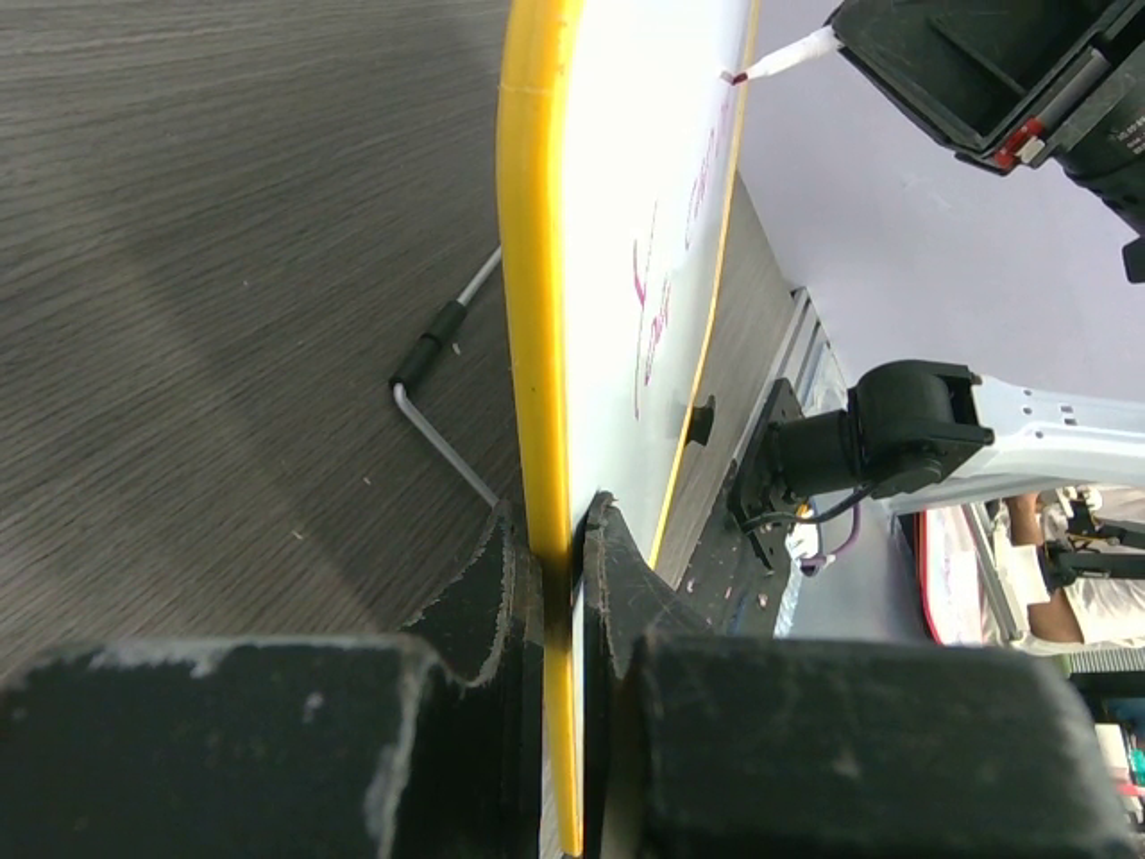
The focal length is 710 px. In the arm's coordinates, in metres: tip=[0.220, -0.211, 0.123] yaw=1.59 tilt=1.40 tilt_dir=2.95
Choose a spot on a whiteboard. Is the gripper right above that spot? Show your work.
Whiteboard: at (646, 126)
Where the gripper would land: (276, 592)
Error right in the image ≈ -0.027 m, ignoring height (the point only appears right of the landing spot because of the viewpoint)
Error up in the image ≈ 0.060 m
Image right, in the arm's axes = (cos(yaw), sin(yaw)) = (cos(1.59), sin(1.59)) = (-0.019, 1.000)
Image up, in the arm's axes = (-sin(yaw), cos(yaw)) = (-1.000, -0.019)
Move = error right × image right + error up × image up = -0.027 × (-0.019, 1.000) + 0.060 × (-1.000, -0.019) = (-0.059, -0.028) m
New position = tip + move = (0.220, -0.211) + (-0.059, -0.028) = (0.161, -0.239) m
Distance to move = √((-0.059)² + (-0.028)²) = 0.065 m
Lined up (within 0.02 m)? 0.065 ≥ 0.02, so no
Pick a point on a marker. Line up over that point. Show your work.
Marker: at (820, 43)
Where the gripper would land: (276, 592)
Error right in the image ≈ 0.106 m
Error up in the image ≈ 0.217 m
Image right, in the arm's axes = (cos(yaw), sin(yaw)) = (cos(1.59), sin(1.59)) = (-0.019, 1.000)
Image up, in the arm's axes = (-sin(yaw), cos(yaw)) = (-1.000, -0.019)
Move = error right × image right + error up × image up = 0.106 × (-0.019, 1.000) + 0.217 × (-1.000, -0.019) = (-0.219, 0.102) m
New position = tip + move = (0.220, -0.211) + (-0.219, 0.102) = (0.001, -0.109) m
Distance to move = √((-0.219)² + 0.102²) = 0.242 m
Lined up to begin with (within 0.02 m)? 0.242 ≥ 0.02, so no
